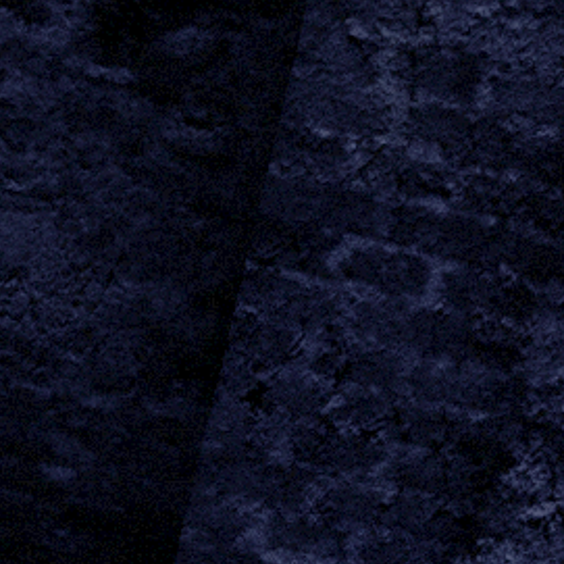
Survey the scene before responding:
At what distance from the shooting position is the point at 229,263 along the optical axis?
181 cm

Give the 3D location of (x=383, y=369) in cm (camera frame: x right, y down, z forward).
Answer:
(17, 14, 105)

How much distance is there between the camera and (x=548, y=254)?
1.03 m

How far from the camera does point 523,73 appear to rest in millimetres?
1017

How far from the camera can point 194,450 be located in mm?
1858

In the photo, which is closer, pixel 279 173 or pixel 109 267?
pixel 279 173

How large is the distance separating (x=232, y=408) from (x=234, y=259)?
78 cm

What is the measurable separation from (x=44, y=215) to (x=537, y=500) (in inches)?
54.4

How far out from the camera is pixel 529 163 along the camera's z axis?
3.36ft

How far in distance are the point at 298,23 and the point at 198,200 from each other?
1.73 feet

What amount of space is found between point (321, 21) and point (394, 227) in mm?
333

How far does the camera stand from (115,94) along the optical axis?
1.77 m

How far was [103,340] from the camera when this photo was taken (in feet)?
6.00

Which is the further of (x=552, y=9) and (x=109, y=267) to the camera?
(x=109, y=267)

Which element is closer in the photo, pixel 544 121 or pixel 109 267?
pixel 544 121

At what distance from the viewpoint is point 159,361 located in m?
1.83

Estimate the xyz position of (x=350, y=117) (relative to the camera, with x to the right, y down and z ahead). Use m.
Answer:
(0.11, -0.25, 1.03)

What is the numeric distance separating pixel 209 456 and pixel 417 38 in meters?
0.73

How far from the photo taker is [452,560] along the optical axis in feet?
3.51

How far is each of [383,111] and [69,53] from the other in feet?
3.47

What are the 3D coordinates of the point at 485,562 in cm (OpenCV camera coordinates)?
(34, 46, 107)
